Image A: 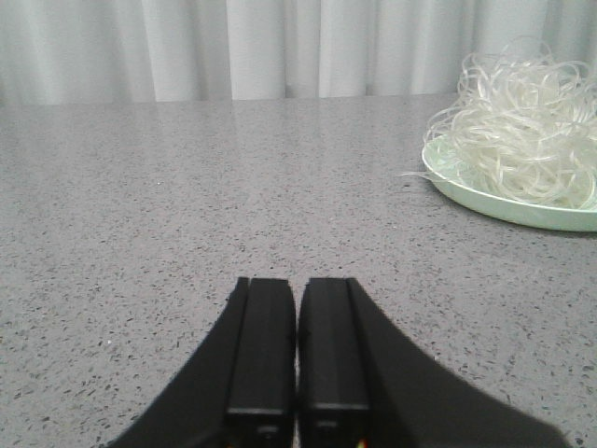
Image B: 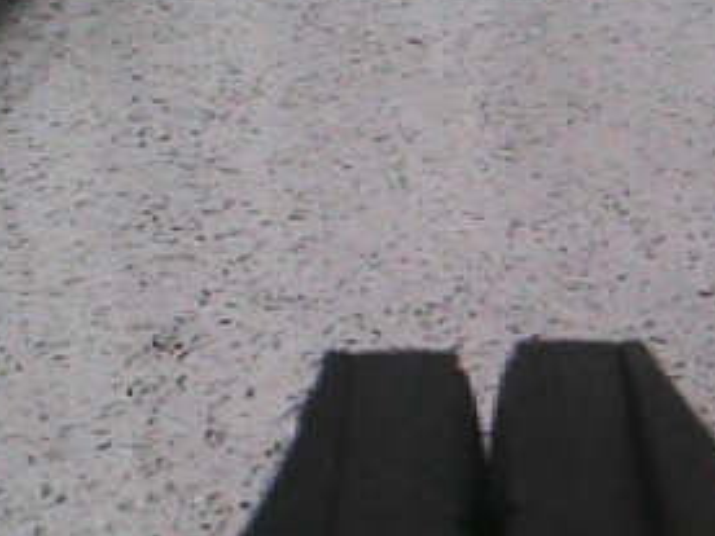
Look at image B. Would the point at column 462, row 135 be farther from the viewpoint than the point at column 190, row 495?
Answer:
Yep.
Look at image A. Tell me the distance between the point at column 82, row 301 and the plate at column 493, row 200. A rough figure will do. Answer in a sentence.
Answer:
The 3D distance between the point at column 82, row 301 and the plate at column 493, row 200 comes to 10 inches.
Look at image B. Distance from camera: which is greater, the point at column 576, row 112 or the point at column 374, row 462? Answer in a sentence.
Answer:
In terms of distance to the camera, between the point at column 576, row 112 and the point at column 374, row 462 the larger belongs to the point at column 576, row 112.
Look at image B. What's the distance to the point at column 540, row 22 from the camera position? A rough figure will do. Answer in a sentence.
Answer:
The z-distance from the camera to the point at column 540, row 22 is 14 inches.
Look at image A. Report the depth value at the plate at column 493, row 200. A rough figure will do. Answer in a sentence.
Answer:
Looking through the camera, the plate at column 493, row 200 is about 12 inches away.
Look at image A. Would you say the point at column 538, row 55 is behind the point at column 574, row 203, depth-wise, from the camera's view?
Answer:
Yep.
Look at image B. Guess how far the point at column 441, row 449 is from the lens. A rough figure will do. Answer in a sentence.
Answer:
The point at column 441, row 449 sits 4 inches from the camera.
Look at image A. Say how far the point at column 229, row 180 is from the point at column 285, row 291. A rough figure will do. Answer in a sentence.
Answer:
Measured in 3D, the distance from the point at column 229, row 180 to the point at column 285, row 291 is 12 inches.
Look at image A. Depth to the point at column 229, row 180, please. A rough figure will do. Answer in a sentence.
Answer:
The camera depth at the point at column 229, row 180 is 16 inches.
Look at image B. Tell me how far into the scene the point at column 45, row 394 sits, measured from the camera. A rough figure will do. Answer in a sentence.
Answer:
Seen from the camera, the point at column 45, row 394 lies at a depth of 9 inches.
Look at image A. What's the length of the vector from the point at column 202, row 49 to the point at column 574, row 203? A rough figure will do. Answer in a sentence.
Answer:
The Euclidean distance from the point at column 202, row 49 to the point at column 574, row 203 measures 22 inches.
